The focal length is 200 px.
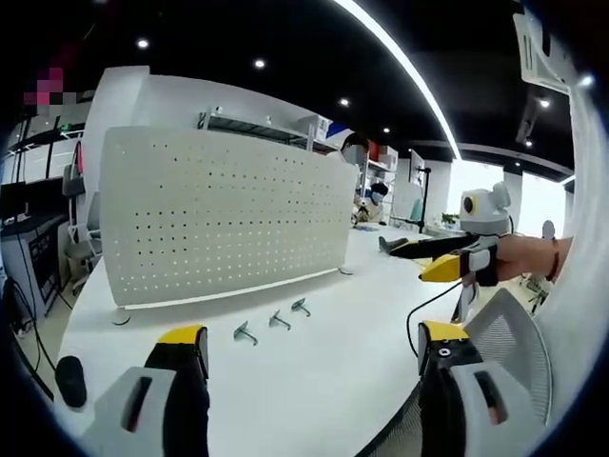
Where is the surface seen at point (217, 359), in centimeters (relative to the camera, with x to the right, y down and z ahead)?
(-14.6, 20.0, 24.9)

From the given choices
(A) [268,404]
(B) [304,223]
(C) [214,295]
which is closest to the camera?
(A) [268,404]

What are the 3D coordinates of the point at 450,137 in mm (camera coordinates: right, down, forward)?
(2909, -1972, 3045)

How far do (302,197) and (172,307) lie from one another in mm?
423

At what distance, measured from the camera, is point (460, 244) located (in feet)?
0.789

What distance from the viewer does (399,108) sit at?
3140 millimetres

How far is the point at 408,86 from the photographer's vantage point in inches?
91.14

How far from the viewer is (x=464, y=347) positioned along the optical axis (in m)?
0.067

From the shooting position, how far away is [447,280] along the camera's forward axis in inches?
6.80

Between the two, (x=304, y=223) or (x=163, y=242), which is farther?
(x=304, y=223)

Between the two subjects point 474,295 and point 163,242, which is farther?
point 474,295

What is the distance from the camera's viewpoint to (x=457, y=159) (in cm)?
426.9

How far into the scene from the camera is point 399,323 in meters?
0.401

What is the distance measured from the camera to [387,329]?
377mm

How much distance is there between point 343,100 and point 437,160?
11.314 feet

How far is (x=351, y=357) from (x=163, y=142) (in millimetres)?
520

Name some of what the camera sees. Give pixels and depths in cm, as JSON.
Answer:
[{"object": "white table", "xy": [324, 381], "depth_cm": 24.1}, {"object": "white perforated mounting plate", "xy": [219, 219], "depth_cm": 39.6}]

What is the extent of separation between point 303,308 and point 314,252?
0.207 m
